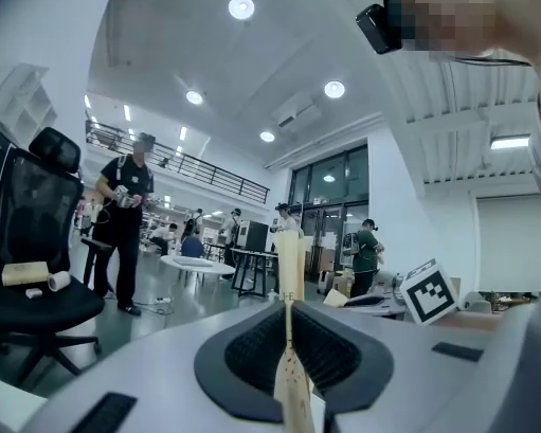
Taking the spot @ (290, 271) as the reference, how far behind it is the surface at (360, 190) in depth, in feet?
11.9 feet

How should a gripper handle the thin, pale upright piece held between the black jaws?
Grip it gently and evenly so that it doesn't bend or snap.

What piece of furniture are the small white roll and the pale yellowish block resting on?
The seat of the black office chair

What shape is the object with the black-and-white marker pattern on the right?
A cube

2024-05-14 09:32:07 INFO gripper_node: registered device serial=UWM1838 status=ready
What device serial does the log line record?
UWM1838

